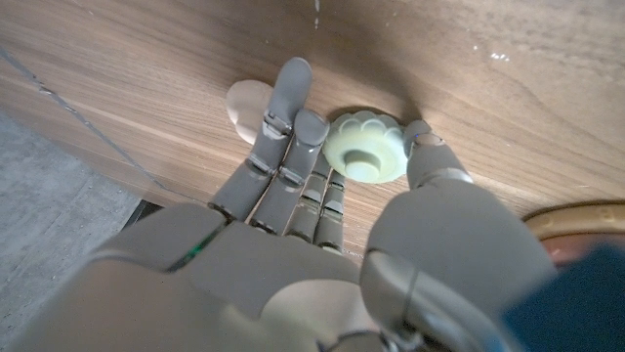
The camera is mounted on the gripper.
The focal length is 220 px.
I need to know which is nearer the camera, pixel <575, 207> or pixel <401, 146>. Tell me briefly.
Answer: Out of pixel <575, 207> and pixel <401, 146>, closest to the camera is pixel <401, 146>.
how far away is pixel <329, 41> from the camera in this shot
Tell me briefly.
Answer: Along the camera's viewing axis, pixel <329, 41> is 114 mm out.
What depth does the camera see pixel <94, 118> at? Tell me briefly.
Answer: The distance from the camera to pixel <94, 118> is 287 mm.
